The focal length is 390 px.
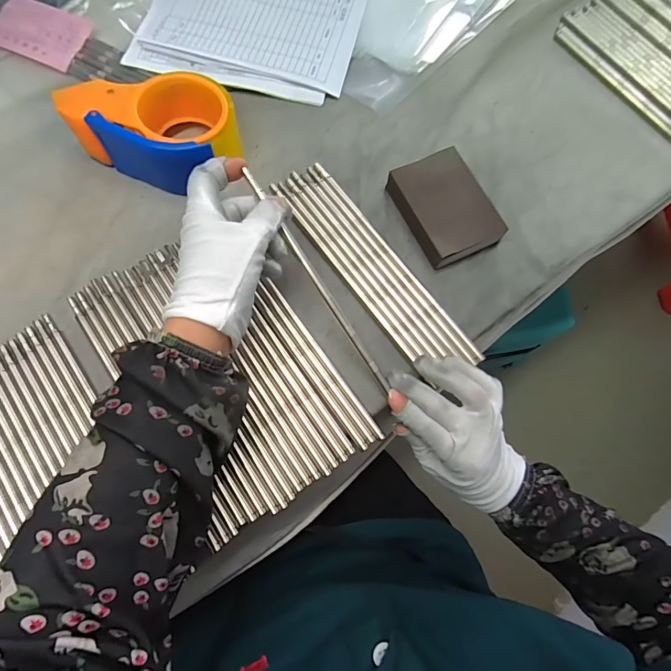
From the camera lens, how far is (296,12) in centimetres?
42.5

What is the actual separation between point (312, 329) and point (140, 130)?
0.219 metres

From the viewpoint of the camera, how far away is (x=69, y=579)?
176 mm

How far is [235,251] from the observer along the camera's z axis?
0.785 feet

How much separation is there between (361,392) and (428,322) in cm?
8.4

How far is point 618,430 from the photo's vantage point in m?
1.503

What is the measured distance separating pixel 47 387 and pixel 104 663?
0.699ft

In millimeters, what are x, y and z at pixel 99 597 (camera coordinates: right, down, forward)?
(-113, 126, 185)

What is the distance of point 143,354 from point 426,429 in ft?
0.669

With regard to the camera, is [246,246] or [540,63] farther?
[540,63]

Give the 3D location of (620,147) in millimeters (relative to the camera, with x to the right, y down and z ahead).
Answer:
(293, -193, 397)

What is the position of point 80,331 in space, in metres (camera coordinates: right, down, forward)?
(-0.216, -0.003, 0.327)

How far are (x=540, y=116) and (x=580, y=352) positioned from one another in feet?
4.468

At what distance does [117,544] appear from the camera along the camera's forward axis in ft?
0.638

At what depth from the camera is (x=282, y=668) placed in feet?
0.658

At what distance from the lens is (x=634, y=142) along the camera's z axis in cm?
40.1

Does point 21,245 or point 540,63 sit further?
point 540,63

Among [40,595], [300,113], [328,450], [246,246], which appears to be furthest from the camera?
[300,113]

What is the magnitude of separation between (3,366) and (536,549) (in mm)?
461

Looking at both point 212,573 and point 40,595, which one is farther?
point 212,573

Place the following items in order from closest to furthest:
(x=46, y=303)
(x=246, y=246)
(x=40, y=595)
(x=40, y=595)
(x=246, y=246)
(x=46, y=303)

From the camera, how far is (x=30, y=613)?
17.0 centimetres

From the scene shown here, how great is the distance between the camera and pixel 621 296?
4.355 feet
